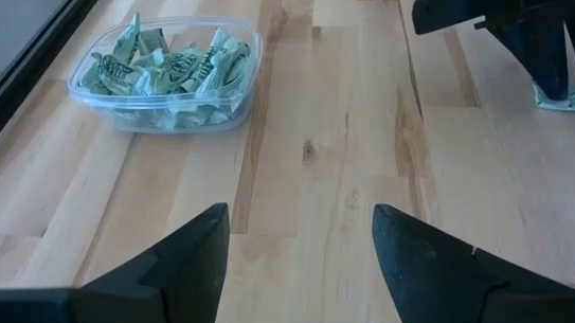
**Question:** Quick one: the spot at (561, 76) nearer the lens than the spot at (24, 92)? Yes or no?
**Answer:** yes

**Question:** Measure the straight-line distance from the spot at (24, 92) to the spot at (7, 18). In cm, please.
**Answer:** about 263.0 centimetres

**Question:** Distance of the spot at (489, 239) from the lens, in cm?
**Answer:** about 20.3 centimetres

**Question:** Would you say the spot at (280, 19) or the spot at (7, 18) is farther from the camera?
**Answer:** the spot at (7, 18)

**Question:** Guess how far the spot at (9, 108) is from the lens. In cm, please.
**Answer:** about 30.0 centimetres

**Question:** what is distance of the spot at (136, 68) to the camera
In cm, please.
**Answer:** about 26.2 centimetres

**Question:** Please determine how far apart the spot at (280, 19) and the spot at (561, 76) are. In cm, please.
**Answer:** about 24.1 centimetres

